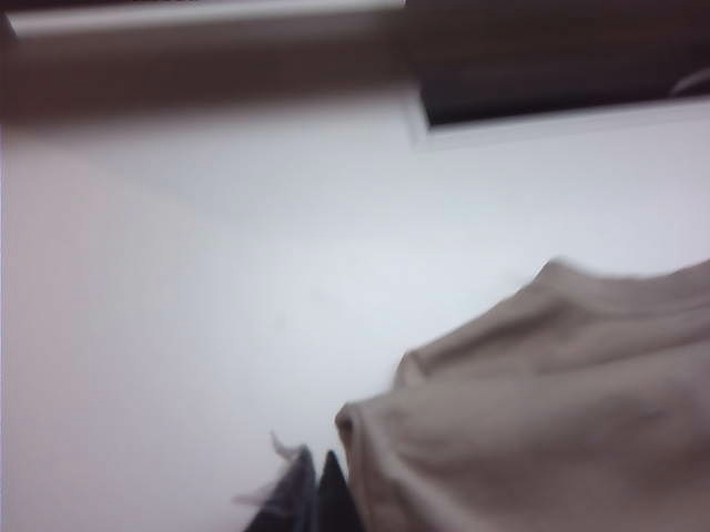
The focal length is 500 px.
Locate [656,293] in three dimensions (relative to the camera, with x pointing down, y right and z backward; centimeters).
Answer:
(1.6, 18.4, -32.0)

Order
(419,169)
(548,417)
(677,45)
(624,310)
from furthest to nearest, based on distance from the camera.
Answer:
(677,45)
(419,169)
(624,310)
(548,417)

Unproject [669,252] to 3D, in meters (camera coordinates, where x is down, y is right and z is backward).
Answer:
(-0.010, 0.203, -0.337)

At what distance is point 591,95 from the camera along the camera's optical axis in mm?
403

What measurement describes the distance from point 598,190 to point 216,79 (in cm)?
29.5

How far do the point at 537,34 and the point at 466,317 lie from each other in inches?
10.70

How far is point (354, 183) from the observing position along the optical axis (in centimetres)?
35.1

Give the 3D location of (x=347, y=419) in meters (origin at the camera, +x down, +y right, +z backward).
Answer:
(0.063, -0.007, -0.209)

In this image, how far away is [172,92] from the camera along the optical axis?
1.248 ft

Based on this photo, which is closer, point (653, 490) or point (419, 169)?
point (653, 490)

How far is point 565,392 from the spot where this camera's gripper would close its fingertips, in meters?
0.18

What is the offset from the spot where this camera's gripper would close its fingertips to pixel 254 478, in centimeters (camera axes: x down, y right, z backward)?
(7.2, -4.8, -16.8)

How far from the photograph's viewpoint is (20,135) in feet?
1.17

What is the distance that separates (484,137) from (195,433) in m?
0.28

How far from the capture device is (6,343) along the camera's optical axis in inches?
11.35

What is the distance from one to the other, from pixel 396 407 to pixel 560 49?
358 mm

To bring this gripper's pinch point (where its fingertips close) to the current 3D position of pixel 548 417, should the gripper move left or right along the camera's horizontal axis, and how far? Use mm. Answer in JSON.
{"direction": "right", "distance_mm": 93}

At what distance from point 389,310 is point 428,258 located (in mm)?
45

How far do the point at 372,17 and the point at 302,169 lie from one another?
0.559 ft

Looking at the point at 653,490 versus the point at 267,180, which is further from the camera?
the point at 267,180

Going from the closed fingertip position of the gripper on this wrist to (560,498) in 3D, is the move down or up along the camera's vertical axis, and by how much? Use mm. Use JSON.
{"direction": "down", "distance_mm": 68}

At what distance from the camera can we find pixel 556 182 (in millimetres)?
360

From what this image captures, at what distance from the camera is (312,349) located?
296 mm

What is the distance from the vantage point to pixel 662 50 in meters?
0.43

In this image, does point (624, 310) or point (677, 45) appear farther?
point (677, 45)

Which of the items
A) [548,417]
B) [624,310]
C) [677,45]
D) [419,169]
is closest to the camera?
[548,417]

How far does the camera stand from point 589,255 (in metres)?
0.33
